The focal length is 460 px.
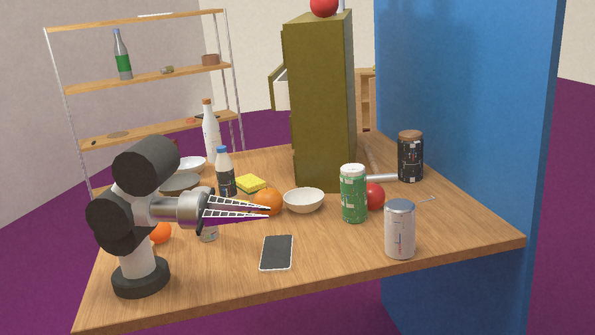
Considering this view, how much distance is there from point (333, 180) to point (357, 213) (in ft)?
0.67

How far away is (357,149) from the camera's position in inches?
65.32

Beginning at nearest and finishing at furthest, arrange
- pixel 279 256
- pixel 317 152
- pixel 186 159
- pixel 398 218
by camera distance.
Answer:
pixel 398 218
pixel 279 256
pixel 317 152
pixel 186 159

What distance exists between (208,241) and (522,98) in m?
0.79

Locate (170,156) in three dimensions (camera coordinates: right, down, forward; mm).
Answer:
(-244, -21, 883)

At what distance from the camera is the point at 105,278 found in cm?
103.1

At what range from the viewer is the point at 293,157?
1.34 m

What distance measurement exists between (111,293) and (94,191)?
4.925 feet

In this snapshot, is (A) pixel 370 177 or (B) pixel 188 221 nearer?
(B) pixel 188 221

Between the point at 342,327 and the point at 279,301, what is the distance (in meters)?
0.36

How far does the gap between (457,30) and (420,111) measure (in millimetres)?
333

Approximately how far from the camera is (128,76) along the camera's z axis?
2156 mm

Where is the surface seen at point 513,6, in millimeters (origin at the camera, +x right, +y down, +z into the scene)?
(453, -338, 958)

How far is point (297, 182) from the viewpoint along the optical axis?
1367mm

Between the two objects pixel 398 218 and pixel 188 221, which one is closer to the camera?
pixel 188 221

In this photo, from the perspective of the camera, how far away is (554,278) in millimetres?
2236

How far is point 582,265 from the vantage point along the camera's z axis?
2.31 m

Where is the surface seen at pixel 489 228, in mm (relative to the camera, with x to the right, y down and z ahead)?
(454, 145, 1080)

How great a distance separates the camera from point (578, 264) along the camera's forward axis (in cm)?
231.6

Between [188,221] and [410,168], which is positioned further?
[410,168]

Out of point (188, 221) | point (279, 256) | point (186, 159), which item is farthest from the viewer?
point (186, 159)

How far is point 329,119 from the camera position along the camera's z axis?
1.25 m

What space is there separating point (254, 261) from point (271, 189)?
0.805ft
